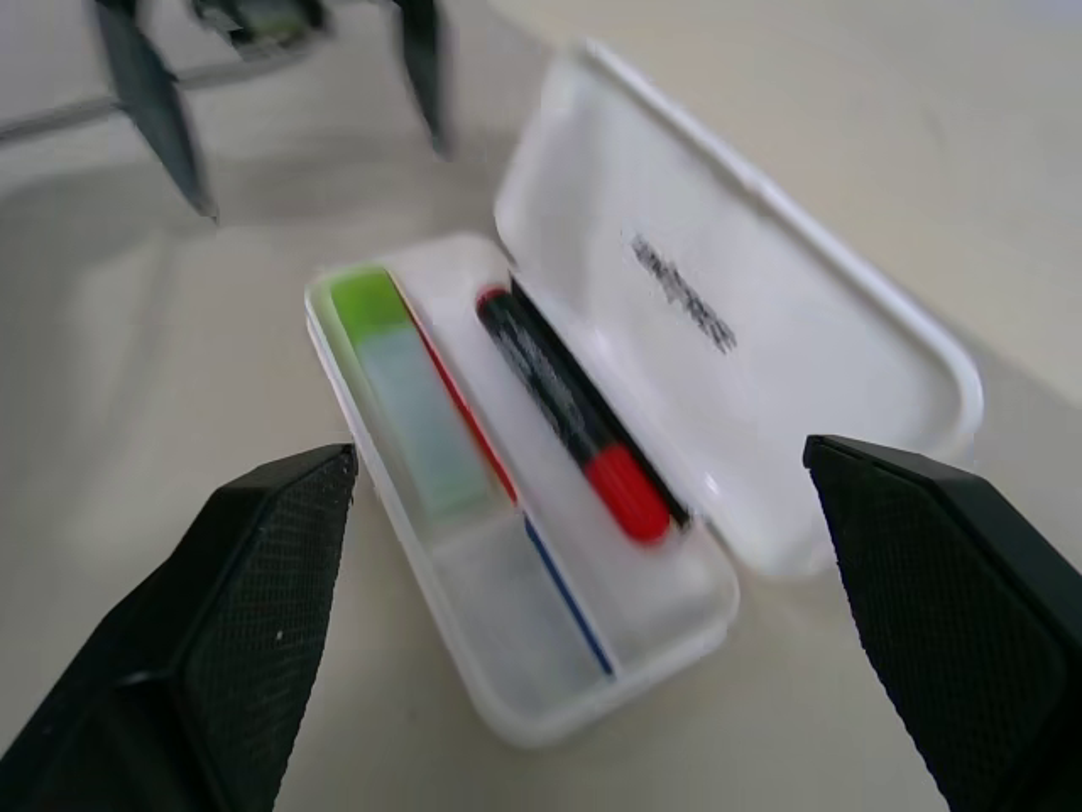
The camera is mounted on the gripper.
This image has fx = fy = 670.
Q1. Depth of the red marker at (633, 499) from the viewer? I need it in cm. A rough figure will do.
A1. Maybe 22 centimeters.

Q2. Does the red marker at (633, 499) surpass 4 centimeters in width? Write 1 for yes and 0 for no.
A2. 0

